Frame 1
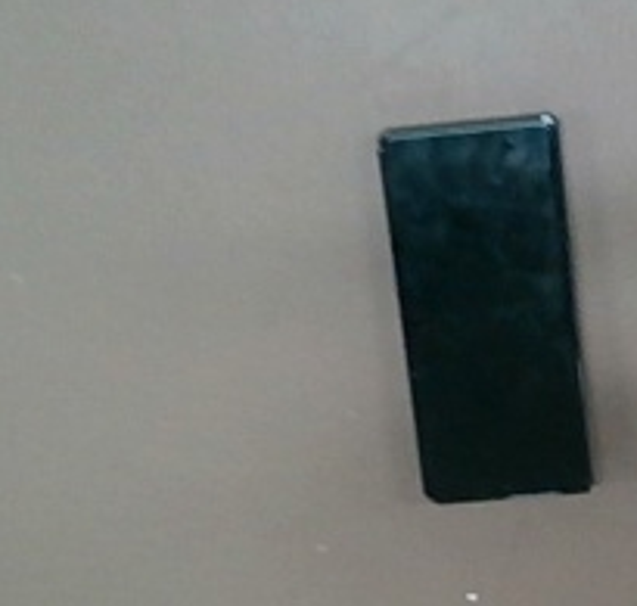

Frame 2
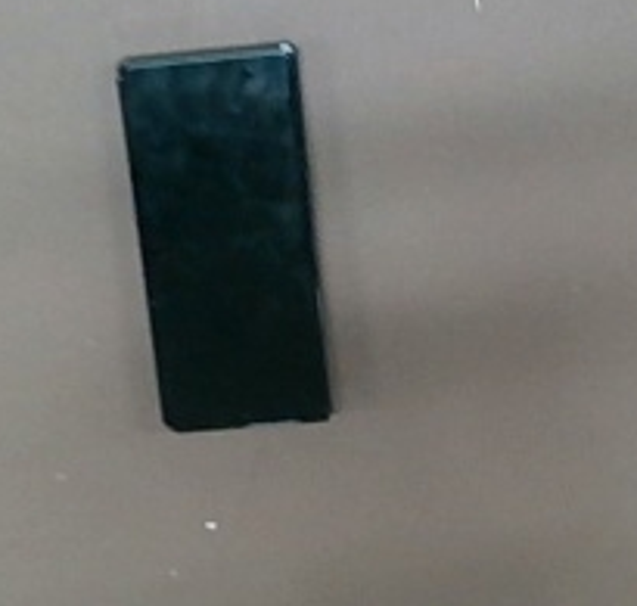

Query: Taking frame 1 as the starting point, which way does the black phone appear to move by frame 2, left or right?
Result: left
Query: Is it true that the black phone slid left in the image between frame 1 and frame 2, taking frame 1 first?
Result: yes
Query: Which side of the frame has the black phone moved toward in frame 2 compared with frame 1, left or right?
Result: left
